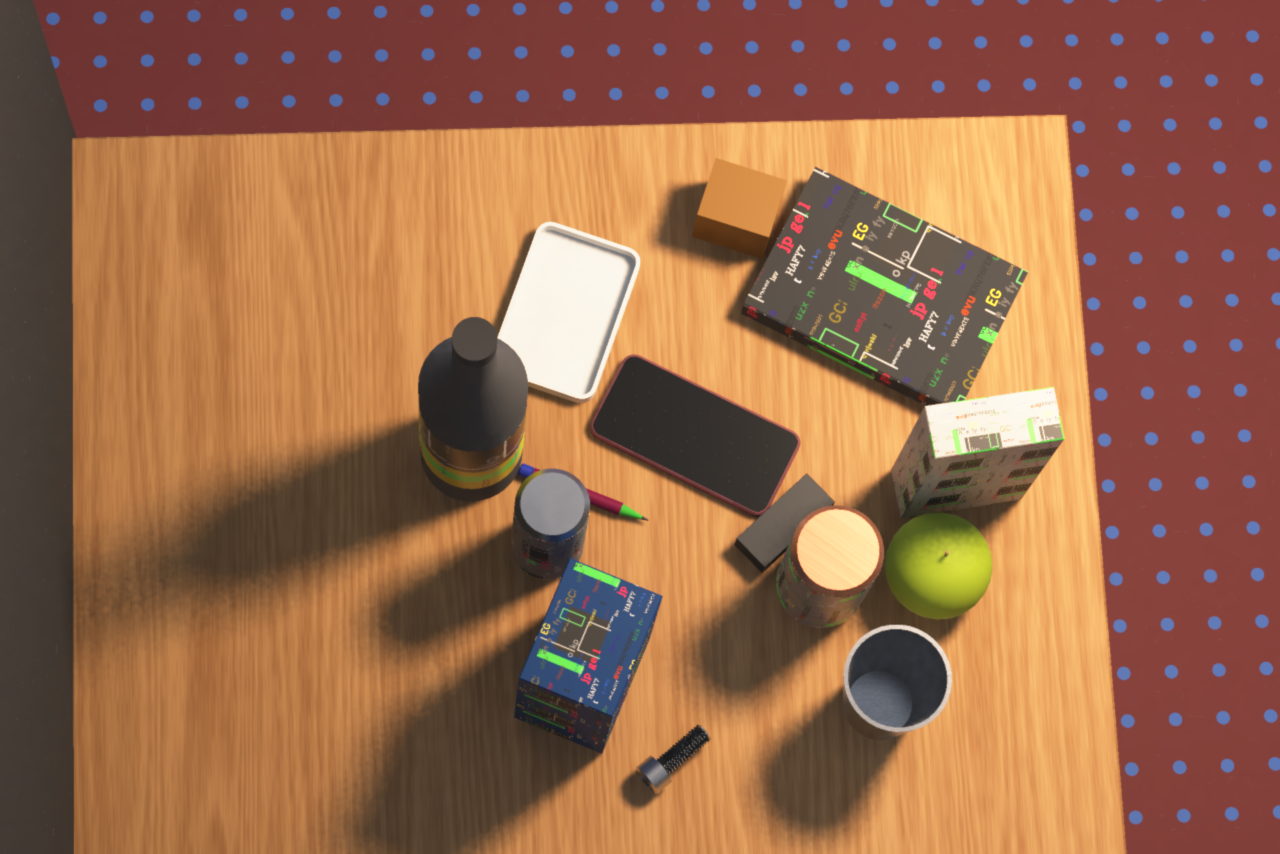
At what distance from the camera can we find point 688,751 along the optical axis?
2418 millimetres

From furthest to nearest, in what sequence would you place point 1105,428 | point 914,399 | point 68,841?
point 1105,428
point 914,399
point 68,841

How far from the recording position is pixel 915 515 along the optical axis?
2486 mm

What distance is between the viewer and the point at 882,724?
8.015ft

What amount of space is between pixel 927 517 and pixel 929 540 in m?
0.03

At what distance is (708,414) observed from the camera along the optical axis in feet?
8.17

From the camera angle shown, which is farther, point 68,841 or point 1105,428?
point 1105,428

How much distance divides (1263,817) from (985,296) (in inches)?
34.04

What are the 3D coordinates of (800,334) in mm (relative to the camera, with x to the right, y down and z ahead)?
(120, -69, 2498)

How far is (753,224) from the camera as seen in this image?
2483 mm

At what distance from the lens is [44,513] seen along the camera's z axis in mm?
2267

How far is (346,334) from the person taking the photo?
2.50 meters

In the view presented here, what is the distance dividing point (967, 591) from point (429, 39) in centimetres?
112.0

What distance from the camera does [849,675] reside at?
2.39 metres

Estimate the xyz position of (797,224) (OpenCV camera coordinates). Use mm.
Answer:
(119, -152, 2516)

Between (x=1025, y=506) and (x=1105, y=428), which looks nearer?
(x=1025, y=506)

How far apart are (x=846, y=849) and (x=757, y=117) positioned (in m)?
1.08
